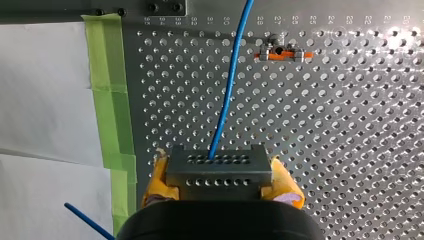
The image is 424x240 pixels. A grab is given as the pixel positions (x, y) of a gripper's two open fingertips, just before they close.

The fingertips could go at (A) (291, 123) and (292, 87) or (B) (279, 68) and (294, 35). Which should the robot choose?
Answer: B

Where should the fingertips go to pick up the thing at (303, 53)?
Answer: [[278, 71], [283, 31]]

